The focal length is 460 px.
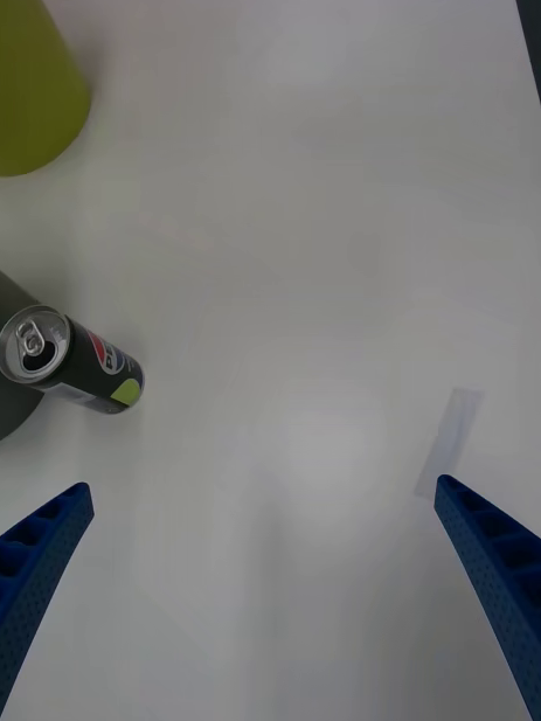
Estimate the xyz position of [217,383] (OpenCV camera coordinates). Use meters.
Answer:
(-0.042, 0.019, 0.369)

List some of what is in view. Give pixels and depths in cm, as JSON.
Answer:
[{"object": "can", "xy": [66, 362], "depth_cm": 28.6}]

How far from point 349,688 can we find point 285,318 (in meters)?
0.263

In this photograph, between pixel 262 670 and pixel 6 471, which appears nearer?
pixel 262 670

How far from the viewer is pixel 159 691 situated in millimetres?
313

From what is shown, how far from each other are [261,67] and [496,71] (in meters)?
0.219

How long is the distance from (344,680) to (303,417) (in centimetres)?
17.5

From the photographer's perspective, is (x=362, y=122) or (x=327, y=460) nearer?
(x=327, y=460)

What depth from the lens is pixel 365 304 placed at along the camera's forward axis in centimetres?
36.4

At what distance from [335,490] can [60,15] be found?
0.626 meters

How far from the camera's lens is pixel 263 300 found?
1.256ft

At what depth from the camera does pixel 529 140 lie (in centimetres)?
37.7

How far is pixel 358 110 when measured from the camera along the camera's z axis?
1.376 feet

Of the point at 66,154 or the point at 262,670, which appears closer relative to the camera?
the point at 262,670

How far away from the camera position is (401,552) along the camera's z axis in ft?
1.016

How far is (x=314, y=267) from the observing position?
0.382 m

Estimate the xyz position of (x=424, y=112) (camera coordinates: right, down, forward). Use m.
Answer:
(0.136, -0.219, 0.405)

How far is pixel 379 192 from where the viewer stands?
0.391m
